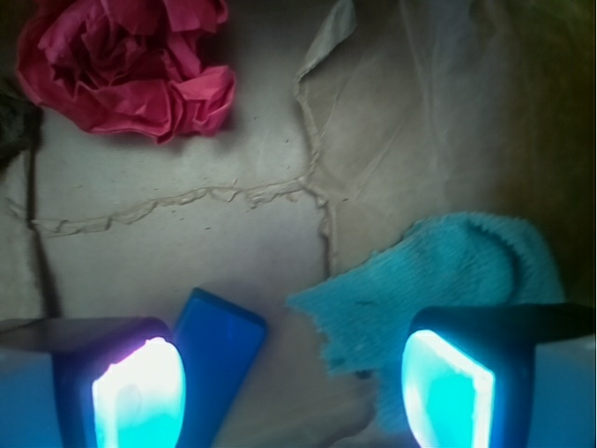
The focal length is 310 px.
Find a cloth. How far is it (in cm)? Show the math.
Pixel: (439, 271)
Edges: (330, 372), (544, 240)
Span in the image = sqrt((544 - 330)**2 + (372 - 240)**2) = 251 px
Real span ~ 8.9 cm
Depth = focal length * real span / span in the image = 310 * 8.9 / 251 = 11.0 cm
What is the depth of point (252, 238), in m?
0.12
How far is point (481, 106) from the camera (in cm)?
11.7
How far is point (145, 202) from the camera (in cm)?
11.5
